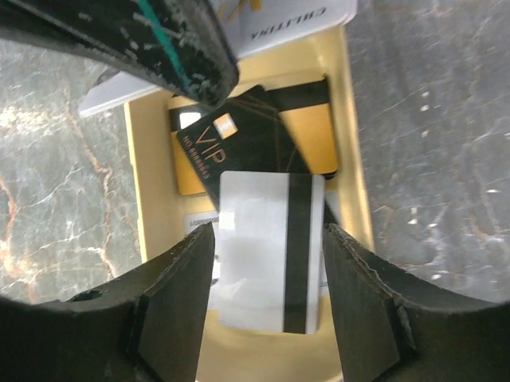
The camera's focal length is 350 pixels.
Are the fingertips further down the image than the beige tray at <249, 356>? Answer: no
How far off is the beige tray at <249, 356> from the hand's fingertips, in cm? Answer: 6.7
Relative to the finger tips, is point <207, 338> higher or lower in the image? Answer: lower
